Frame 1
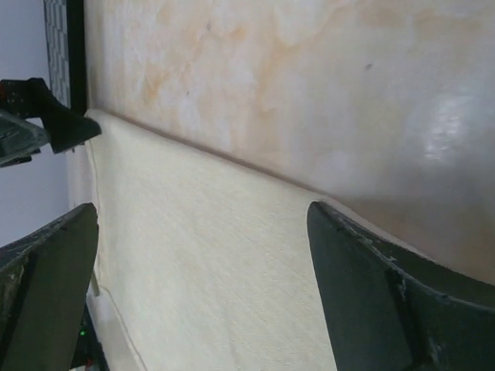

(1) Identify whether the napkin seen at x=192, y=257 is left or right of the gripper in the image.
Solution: left
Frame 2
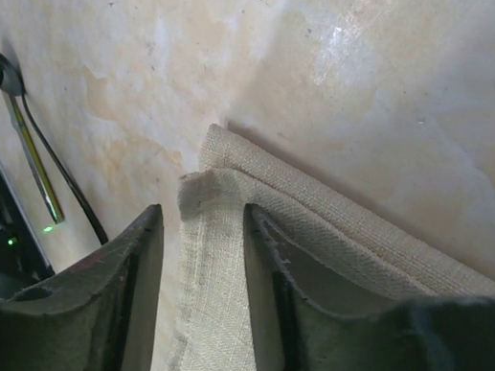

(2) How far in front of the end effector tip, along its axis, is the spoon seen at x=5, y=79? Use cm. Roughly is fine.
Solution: 18 centimetres
